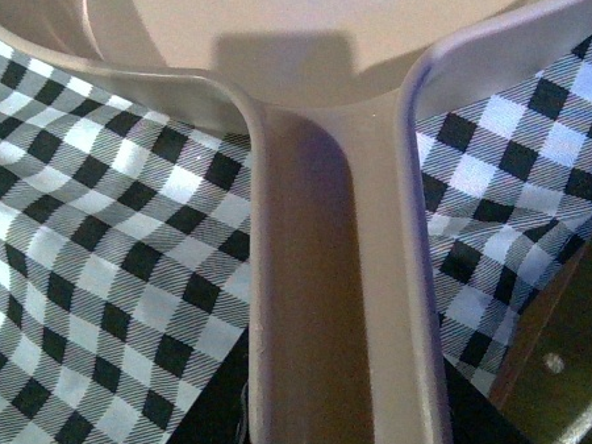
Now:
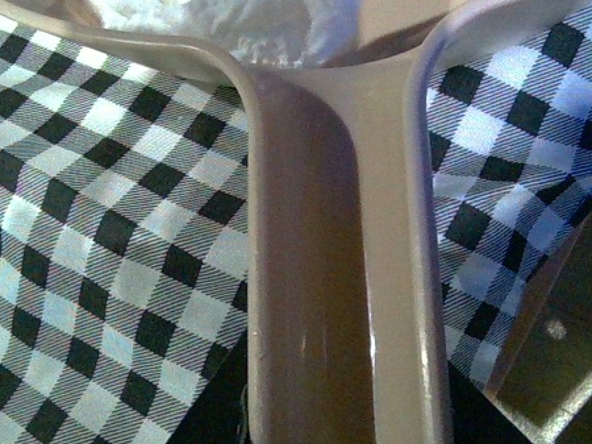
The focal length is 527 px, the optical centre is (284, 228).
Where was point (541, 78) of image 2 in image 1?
[529, 129]
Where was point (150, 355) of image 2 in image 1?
[168, 375]
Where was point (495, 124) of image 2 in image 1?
[488, 170]
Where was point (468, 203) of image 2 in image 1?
[461, 241]
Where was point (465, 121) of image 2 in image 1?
[460, 167]
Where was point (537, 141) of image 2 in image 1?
[526, 186]
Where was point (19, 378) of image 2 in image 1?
[48, 391]
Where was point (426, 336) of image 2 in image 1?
moved
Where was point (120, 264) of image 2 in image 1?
[144, 289]
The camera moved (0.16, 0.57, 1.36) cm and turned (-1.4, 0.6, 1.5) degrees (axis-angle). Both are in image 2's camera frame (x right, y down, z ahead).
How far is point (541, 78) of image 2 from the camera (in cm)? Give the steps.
Same point in image 1: (529, 129)
Lens distortion: small
With the camera's turn undone = (529, 129) rotated by (1.4, -0.6, -1.5) degrees = (521, 110)
Shift in y = 110 − 78 = 32 px
Pixels from centre = 110 − 228 = -118 px
Depth = (focal length × move down − pixels from centre × move ahead) / shift = (527 × 0.57 − (-118) × 1.36) / 32 = (300.39 − (-160.48)) / 32 = 460.87 / 32 = 14.4 cm
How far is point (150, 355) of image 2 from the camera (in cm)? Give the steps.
Same point in image 1: (168, 375)
Lens distortion: small
With the camera's turn undone = (168, 375) rotated by (1.4, -0.6, -1.5) degrees = (167, 365)
Shift in x = 167 − 150 = 17 px
Pixels from centre = 167 − 284 = -117 px
Depth = (focal length × move right − pixels from centre × move ahead) / shift = (527 × 0.16 − (-117) × 1.36) / 17 = (84.32 − (-159.12)) / 17 = 243.44 / 17 = 14.3 cm
